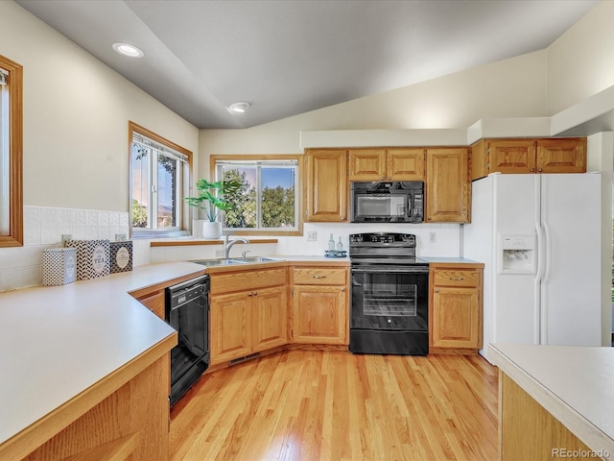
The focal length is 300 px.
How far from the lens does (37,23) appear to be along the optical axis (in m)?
1.67

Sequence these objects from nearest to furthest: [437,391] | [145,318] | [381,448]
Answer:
[145,318]
[381,448]
[437,391]

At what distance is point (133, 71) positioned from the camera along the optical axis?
224 centimetres

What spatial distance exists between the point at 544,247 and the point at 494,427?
1.55 metres

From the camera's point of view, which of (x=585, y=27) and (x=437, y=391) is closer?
(x=437, y=391)

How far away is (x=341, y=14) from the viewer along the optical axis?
1.95 m

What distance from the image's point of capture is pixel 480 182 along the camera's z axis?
2947 millimetres

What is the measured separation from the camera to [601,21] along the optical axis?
8.76 ft

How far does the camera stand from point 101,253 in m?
1.97

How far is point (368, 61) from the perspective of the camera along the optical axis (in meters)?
2.67

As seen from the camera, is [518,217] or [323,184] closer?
[518,217]

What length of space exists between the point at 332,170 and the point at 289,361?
1.94 m

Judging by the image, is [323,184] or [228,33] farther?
[323,184]

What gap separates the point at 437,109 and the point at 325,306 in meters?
2.57

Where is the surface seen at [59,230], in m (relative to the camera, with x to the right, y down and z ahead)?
(-1.51, 0.00, 1.83)

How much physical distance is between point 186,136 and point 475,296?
133 inches

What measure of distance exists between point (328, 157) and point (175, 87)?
1.56m

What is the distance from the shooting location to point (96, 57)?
2.06m

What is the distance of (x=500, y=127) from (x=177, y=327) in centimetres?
322

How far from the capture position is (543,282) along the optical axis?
256 cm

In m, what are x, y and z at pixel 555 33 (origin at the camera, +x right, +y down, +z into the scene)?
(2.50, -1.98, 3.03)

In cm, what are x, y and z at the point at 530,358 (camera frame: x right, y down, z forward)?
(60, 34, 81)

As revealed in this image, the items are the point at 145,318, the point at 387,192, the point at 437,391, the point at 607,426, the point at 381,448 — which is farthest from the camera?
the point at 387,192
